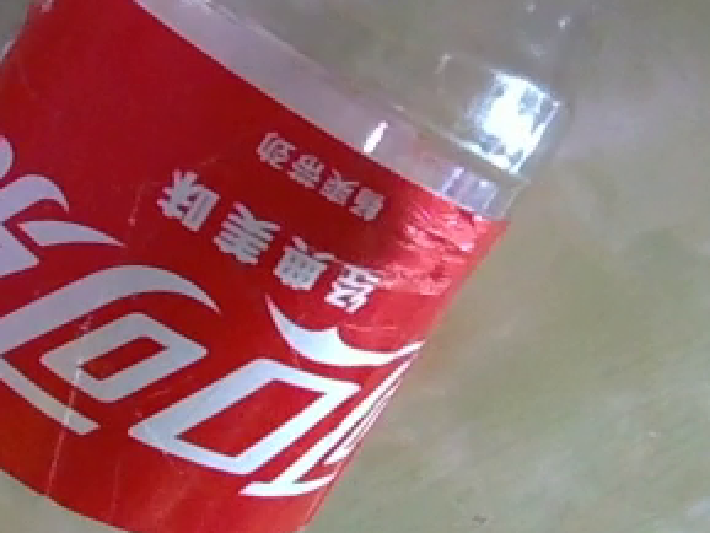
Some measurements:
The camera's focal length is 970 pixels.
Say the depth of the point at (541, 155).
15.7 centimeters.
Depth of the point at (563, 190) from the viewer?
16.0 centimeters.
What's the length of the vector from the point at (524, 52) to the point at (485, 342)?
4.8 centimeters.
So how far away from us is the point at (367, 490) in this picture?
16.6 centimeters.
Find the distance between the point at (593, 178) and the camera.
16.0 centimeters.
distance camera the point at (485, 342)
16.3 centimeters.
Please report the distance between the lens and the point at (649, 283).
16.3 centimeters.
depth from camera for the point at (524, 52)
15.5 centimeters.
